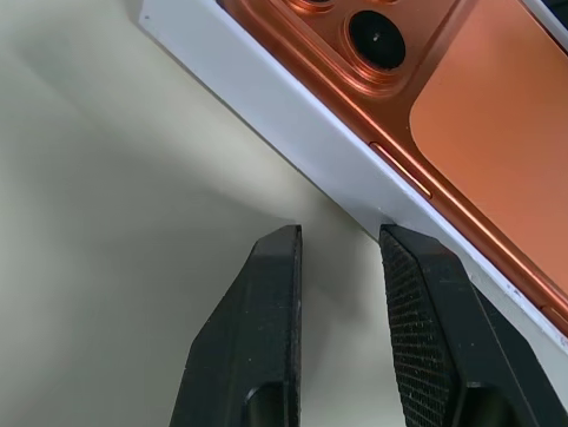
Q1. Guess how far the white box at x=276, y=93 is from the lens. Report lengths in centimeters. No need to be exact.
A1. Roughly 9 cm from the viewpoint.

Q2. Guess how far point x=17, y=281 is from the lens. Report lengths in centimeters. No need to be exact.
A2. Roughly 8 cm from the viewpoint.

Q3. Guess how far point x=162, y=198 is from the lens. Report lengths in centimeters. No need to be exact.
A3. Roughly 9 cm from the viewpoint.

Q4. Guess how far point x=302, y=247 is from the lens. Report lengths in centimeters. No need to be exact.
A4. Roughly 10 cm from the viewpoint.

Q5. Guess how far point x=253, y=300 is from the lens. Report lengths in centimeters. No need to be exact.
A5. Roughly 7 cm from the viewpoint.

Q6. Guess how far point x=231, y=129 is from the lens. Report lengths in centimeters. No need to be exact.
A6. Roughly 10 cm from the viewpoint.

